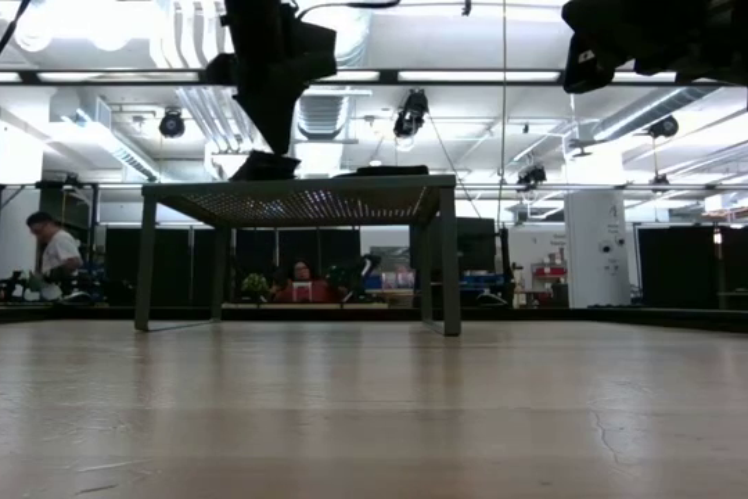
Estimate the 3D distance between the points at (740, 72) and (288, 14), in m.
0.399
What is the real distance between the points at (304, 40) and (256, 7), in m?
0.061
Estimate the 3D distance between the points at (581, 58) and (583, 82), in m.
0.033
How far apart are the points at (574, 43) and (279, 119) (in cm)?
31.2
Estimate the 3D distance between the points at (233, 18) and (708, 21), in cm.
39.6
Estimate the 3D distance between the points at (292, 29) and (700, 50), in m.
0.348
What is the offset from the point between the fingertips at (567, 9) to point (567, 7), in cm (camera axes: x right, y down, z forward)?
-0.1, 0.0, -0.2
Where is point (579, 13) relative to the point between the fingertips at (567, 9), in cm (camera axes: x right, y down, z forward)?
0.7, 0.6, -0.6
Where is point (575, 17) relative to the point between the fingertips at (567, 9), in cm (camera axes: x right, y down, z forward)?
0.4, 0.9, -0.4
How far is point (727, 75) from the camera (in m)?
0.387
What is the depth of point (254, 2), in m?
0.424
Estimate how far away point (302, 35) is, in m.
0.460
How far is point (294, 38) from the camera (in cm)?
45.4
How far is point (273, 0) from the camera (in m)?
0.435
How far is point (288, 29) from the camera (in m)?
0.449
